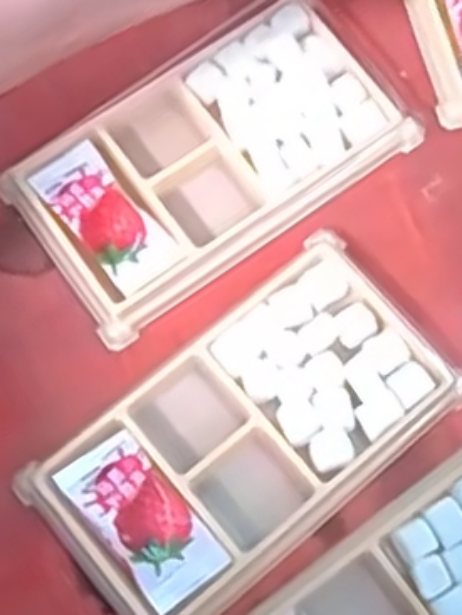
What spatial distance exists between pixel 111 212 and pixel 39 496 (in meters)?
0.10

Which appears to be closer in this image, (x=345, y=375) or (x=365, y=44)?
(x=345, y=375)

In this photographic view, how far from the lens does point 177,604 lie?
12.29 inches

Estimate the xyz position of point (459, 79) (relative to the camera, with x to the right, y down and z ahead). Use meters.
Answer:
(0.086, -0.085, 0.362)

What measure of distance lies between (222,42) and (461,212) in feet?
0.36

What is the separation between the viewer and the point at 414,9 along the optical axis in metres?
0.38

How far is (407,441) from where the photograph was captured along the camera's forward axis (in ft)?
1.06

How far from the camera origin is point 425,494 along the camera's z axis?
0.32 metres

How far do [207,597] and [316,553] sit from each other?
38 millimetres

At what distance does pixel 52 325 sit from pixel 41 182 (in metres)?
0.05

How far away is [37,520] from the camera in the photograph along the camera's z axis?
0.34 meters

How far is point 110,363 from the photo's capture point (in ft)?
1.15

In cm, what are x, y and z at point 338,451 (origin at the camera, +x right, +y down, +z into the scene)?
(3.5, 4.7, 32.0)

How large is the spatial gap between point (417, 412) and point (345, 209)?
3.26 inches

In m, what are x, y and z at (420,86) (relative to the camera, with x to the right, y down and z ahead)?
(0.073, -0.085, 0.371)

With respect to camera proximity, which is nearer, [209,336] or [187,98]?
[209,336]

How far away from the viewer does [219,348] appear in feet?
1.10

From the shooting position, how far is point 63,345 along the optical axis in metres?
0.35

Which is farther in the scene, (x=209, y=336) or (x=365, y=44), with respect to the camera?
(x=365, y=44)

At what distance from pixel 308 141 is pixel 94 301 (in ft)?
0.31

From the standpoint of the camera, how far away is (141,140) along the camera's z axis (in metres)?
0.37
